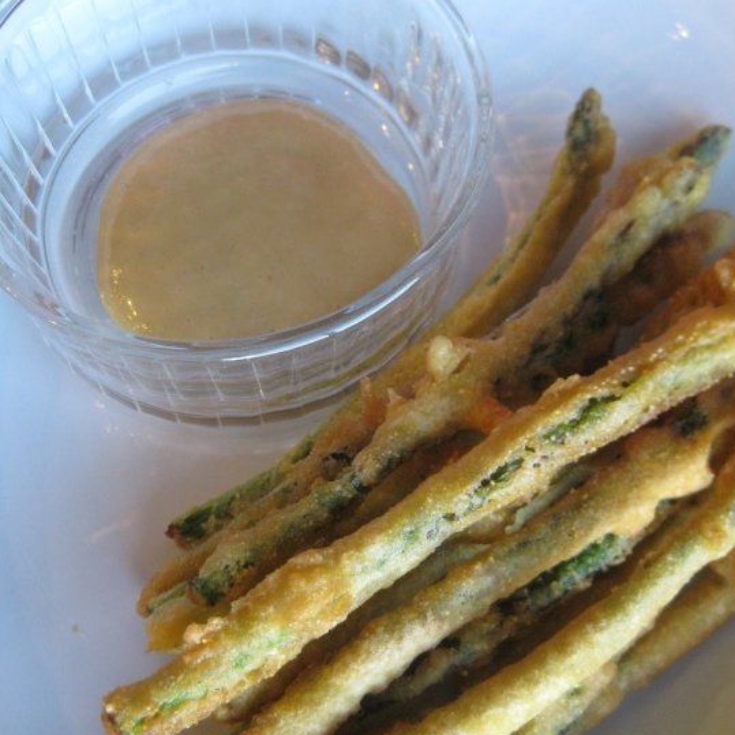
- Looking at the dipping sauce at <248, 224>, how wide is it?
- 2.1 inches
